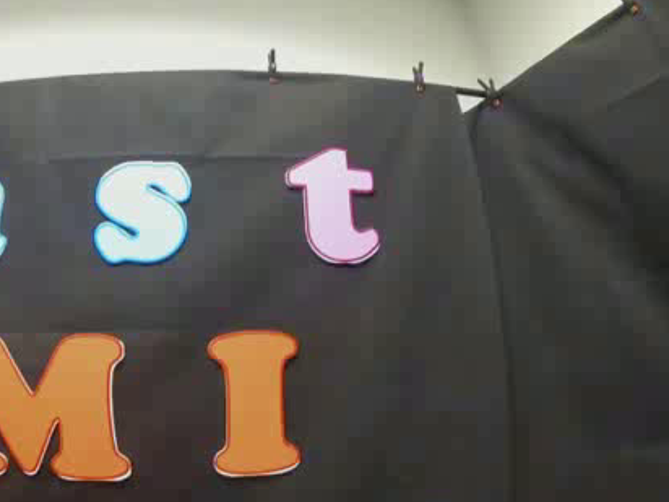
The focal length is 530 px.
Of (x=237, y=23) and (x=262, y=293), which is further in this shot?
(x=237, y=23)

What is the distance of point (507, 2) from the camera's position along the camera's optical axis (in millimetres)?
2300

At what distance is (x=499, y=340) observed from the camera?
113.2 centimetres

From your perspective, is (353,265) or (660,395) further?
(353,265)

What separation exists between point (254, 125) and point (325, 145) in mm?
178

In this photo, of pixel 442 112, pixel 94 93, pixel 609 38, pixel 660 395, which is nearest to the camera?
pixel 660 395

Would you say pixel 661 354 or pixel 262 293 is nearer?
pixel 661 354

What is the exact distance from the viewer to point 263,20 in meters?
2.323

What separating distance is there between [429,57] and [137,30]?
54.67 inches

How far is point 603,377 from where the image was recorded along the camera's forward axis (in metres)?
0.895

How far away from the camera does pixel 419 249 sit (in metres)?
1.182

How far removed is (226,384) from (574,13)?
6.867 ft

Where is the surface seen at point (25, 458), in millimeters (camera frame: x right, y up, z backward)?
(-582, -437, -808)

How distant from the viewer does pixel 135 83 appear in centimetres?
123.3

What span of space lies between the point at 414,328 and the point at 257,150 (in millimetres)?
579

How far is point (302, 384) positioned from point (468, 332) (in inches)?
15.30

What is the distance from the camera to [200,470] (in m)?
0.878

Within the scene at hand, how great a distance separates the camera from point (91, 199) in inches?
41.66

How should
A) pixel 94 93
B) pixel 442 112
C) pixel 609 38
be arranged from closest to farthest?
1. pixel 609 38
2. pixel 94 93
3. pixel 442 112

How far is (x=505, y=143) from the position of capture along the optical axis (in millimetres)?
1325

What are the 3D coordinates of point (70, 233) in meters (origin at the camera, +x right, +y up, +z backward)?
(-0.543, 0.056, -1.012)

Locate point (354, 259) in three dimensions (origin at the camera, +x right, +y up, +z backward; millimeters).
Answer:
(44, -19, -1131)

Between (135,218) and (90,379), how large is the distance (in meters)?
0.392
